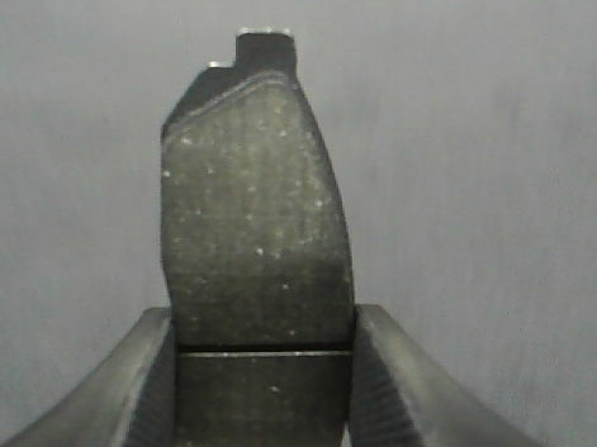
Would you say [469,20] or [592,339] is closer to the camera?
[592,339]

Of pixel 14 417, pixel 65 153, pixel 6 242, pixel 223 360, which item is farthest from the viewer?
pixel 65 153

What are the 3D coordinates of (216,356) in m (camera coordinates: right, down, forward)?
(-0.015, 0.025, 0.117)

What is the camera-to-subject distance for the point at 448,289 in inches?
13.76

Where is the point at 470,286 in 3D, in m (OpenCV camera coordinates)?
(0.094, 0.034, 0.351)

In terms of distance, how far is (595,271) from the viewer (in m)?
0.356

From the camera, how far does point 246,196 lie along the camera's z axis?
4.43 inches

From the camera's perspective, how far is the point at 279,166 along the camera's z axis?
0.372 feet

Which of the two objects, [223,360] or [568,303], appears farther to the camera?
[568,303]

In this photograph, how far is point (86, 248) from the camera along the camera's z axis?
362 millimetres

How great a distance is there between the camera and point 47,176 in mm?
390

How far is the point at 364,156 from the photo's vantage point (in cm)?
40.0

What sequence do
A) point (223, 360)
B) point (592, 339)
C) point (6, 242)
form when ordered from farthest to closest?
point (6, 242)
point (592, 339)
point (223, 360)

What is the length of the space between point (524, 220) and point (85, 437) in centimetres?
33.9

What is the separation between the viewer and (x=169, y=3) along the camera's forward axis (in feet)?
1.593

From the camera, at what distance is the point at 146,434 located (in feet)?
0.298

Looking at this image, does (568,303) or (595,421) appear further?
(568,303)

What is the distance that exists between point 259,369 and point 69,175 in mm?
311

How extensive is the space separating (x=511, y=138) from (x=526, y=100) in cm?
3.7

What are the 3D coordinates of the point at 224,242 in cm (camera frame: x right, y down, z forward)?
(-1.3, 0.3, 11.3)

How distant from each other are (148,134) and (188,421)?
0.315 metres

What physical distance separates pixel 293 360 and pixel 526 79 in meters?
0.378

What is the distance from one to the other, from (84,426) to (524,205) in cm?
34.5
